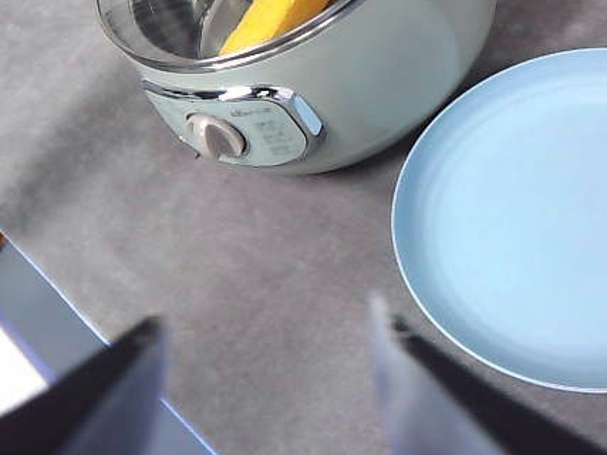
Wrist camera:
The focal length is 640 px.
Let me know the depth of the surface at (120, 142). Approx. 55.2cm.
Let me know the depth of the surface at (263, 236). Approx. 44.8cm.
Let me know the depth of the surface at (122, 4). Approx. 41.8cm.
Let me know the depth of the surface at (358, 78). Approx. 35.5cm.
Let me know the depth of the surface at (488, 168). Approx. 39.7cm.
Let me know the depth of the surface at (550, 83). Approx. 39.3cm.
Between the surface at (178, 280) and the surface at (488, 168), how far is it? Approx. 22.6cm.
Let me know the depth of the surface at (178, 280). Approx. 46.1cm.
